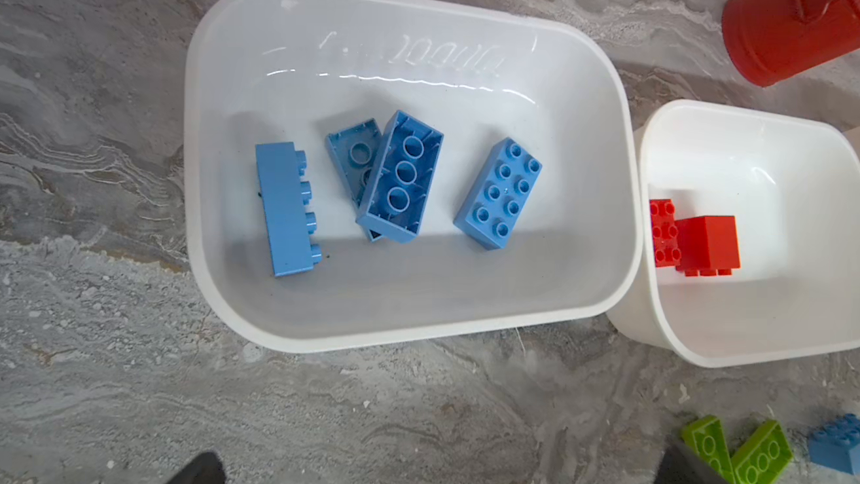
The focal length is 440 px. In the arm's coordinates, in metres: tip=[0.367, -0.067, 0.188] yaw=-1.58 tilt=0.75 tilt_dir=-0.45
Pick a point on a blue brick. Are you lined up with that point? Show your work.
Blue brick: pixel (502, 185)
Where the gripper would land if lowered straight down: (333, 370)
Gap right in the picture: about 0.099 m
Gap up in the picture: about 0.104 m
Picture right, in the arm's axes = (cos(yaw), sin(yaw)) = (cos(-1.58), sin(-1.58)) = (-0.009, -1.000)
Picture up, in the arm's axes = (-sin(yaw), cos(yaw)) = (1.000, -0.009)
Move = gap right * picture right + gap up * picture up = 0.099 * (-0.009, -1.000) + 0.104 * (1.000, -0.009) = (0.103, -0.100) m
New position = tip + move = (0.367, -0.067) + (0.103, -0.100) = (0.470, -0.167) m
Distance to move = sqrt(0.103^2 + (-0.100)^2) = 0.144 m
Lined up (within 0.02 m)? 0.144 >= 0.02, so no
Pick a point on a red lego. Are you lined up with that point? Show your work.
Red lego: pixel (703, 234)
Where the gripper would land if lowered straight down: (333, 370)
Gap right in the picture: about 0.262 m
Gap up in the picture: about 0.081 m
Picture right, in the arm's axes = (cos(yaw), sin(yaw)) = (cos(-1.58), sin(-1.58)) = (-0.009, -1.000)
Picture up, in the arm's axes = (-sin(yaw), cos(yaw)) = (1.000, -0.009)
Move = gap right * picture right + gap up * picture up = 0.262 * (-0.009, -1.000) + 0.081 * (1.000, -0.009) = (0.079, -0.263) m
New position = tip + move = (0.367, -0.067) + (0.079, -0.263) = (0.446, -0.330) m
Distance to move = sqrt(0.079^2 + (-0.263)^2) = 0.275 m
Lined up (within 0.02 m)? 0.275 >= 0.02, so no
